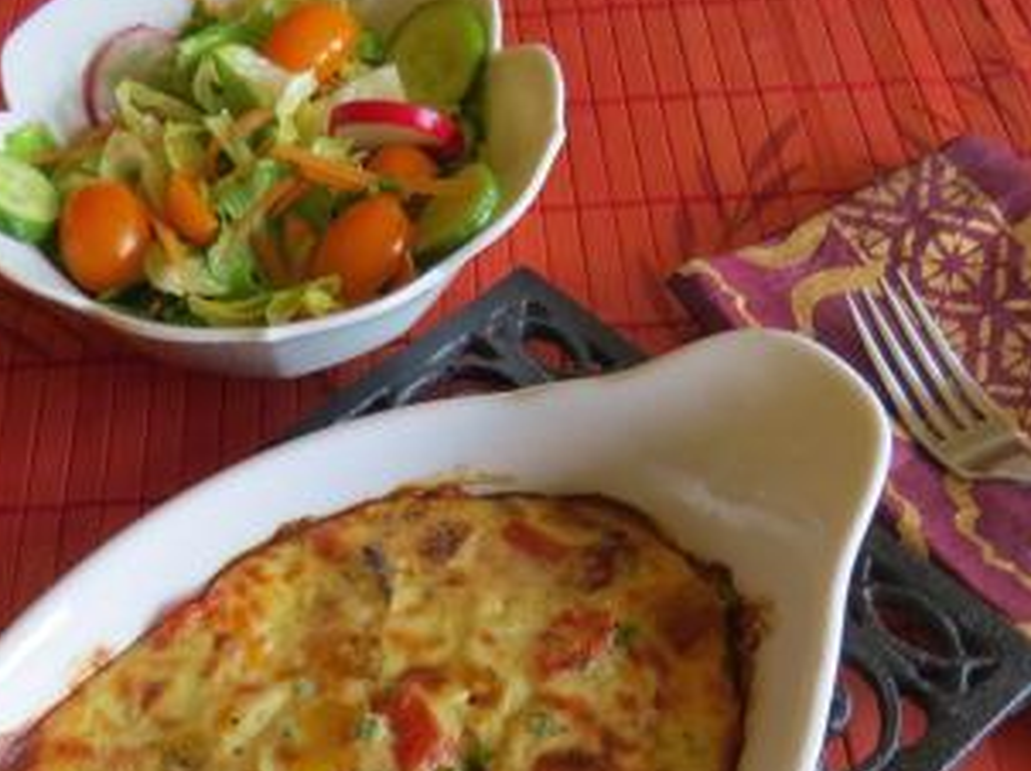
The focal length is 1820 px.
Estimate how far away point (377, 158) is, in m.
0.469
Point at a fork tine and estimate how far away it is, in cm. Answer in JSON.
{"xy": [885, 370], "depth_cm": 46.4}
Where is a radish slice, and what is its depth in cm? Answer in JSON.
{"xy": [397, 127], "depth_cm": 46.5}
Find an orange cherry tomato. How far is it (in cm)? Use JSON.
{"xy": [104, 237], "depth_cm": 45.6}
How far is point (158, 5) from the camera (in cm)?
50.3
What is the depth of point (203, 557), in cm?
40.9
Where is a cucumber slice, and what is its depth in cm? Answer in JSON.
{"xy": [442, 52], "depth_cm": 48.1}
